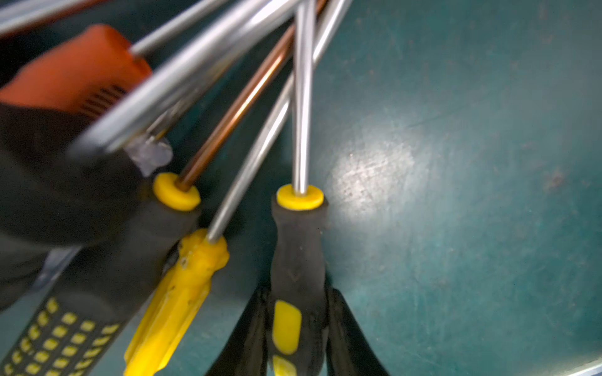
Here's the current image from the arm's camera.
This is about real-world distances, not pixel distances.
Between the spot at (362, 30) and the spot at (467, 323), the distance is 5.6 inches.
The range from the camera to the spot at (362, 30) is 2.4 inches.
The camera is separated from the spot at (181, 287) by 2.8 inches.
Measured point to point, the spot at (224, 241) and the spot at (278, 22) are 2.6 inches apart.
The spot at (467, 323) is more remote from the camera than the spot at (398, 103) by 1.7 inches.
